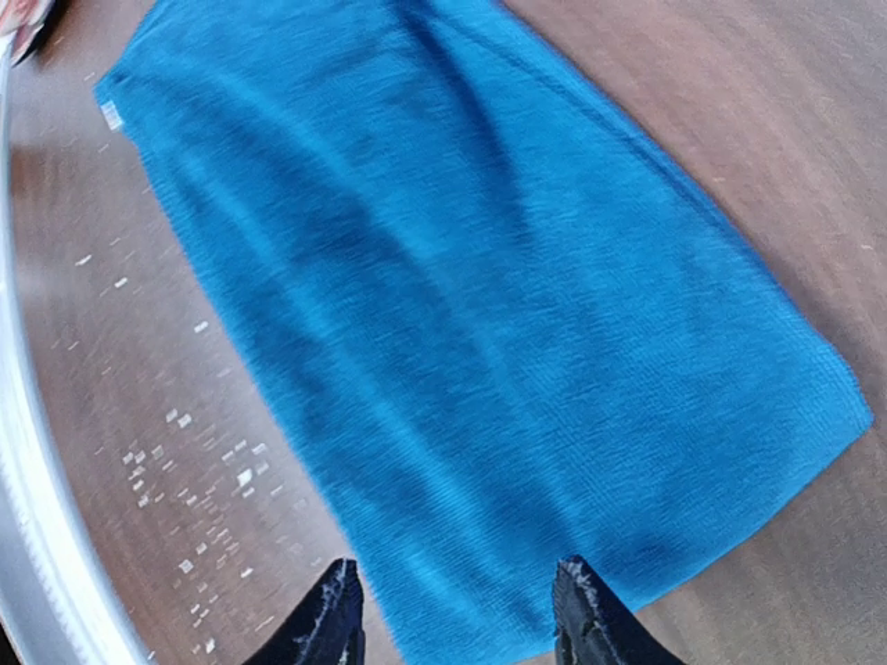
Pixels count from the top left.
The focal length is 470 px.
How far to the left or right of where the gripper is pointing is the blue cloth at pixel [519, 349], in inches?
right: 0.6 inches
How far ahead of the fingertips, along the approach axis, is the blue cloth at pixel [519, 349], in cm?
3.9 centimeters
